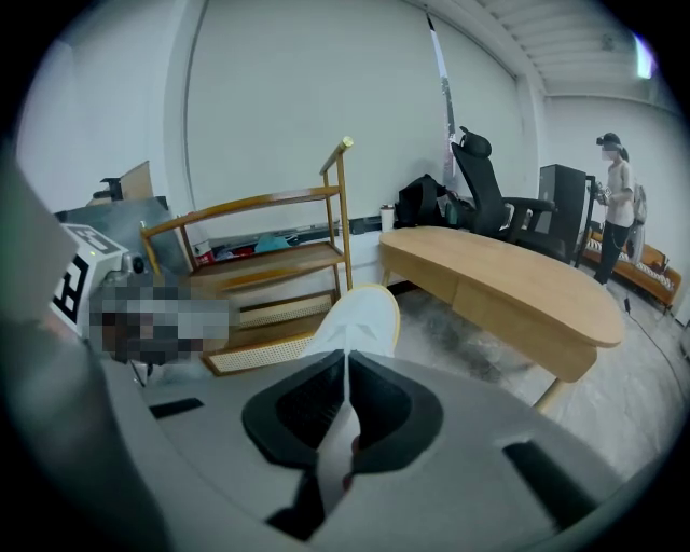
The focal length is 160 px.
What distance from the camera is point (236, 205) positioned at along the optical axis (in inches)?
14.80

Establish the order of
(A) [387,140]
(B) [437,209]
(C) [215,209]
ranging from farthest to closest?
(B) [437,209]
(A) [387,140]
(C) [215,209]

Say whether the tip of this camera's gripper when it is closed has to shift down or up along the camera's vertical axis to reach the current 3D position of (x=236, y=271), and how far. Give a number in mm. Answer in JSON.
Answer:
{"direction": "up", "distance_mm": 56}

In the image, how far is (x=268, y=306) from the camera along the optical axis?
0.81m

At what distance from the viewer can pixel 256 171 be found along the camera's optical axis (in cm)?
70.8

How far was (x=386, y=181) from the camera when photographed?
0.99 metres

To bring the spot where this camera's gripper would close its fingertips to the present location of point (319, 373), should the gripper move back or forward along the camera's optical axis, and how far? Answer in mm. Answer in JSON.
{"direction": "back", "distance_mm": 33}

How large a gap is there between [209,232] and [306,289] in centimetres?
63.0

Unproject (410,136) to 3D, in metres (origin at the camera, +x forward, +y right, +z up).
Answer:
(0.904, 0.456, 0.966)

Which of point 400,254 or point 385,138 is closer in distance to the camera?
point 400,254

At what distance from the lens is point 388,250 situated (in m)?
0.70

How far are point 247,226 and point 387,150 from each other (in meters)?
1.00

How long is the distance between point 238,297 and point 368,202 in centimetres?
95.9

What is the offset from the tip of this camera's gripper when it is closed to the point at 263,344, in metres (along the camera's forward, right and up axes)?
(0.447, -0.312, -0.228)

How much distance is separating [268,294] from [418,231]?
34.63 inches

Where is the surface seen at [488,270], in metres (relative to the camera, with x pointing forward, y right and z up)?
(0.382, 0.418, 0.005)

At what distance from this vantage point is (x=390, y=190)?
3.367 ft

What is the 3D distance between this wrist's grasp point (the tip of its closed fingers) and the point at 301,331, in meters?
0.78

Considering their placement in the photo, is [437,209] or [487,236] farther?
[437,209]

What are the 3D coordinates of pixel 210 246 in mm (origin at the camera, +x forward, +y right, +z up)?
(734, -749, 142)

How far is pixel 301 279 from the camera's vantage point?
2.719 ft

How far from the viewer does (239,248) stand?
2.574ft

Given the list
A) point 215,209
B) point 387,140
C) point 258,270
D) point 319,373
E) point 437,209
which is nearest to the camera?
point 319,373

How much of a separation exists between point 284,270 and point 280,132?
78.5 centimetres

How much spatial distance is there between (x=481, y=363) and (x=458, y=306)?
16.65 inches

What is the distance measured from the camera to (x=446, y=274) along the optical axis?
452 millimetres

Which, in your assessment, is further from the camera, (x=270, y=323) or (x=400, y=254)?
(x=270, y=323)
